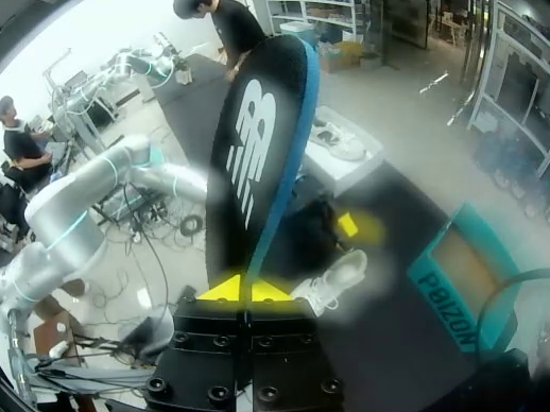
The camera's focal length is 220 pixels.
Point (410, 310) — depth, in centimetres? From the viewpoint of this photo, point (410, 310) is 55.0 cm away.
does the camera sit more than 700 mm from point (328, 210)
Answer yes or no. No.
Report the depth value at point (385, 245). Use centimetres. From the lens, point (385, 245) is about 68.0 cm away.
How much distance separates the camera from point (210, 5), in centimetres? Point (210, 5) is at a depth of 96.2 cm.
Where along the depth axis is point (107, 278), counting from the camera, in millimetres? Looking through the camera, point (107, 278) is about 1527 mm away.
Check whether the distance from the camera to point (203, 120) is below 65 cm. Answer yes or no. No.
